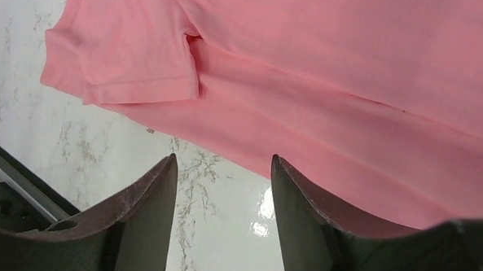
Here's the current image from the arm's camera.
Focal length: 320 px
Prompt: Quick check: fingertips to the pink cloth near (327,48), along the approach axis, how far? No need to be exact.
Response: 12 cm.

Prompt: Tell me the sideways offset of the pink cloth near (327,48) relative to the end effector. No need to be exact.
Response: Right by 8 cm.

